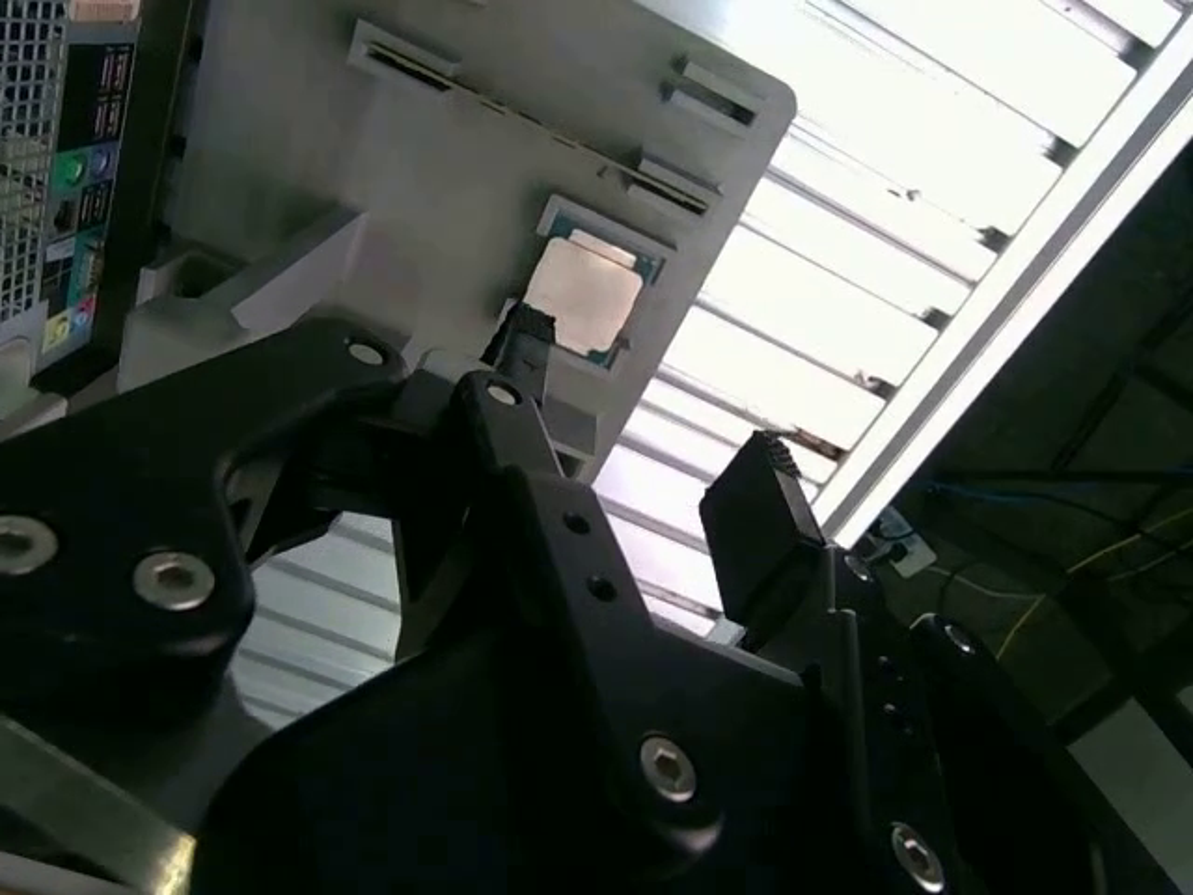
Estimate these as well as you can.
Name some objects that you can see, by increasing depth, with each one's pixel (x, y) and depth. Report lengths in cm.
1. desktop computer: [66, 68]; 24.0 cm
2. gray plastic tray: [455, 123]; 29.1 cm

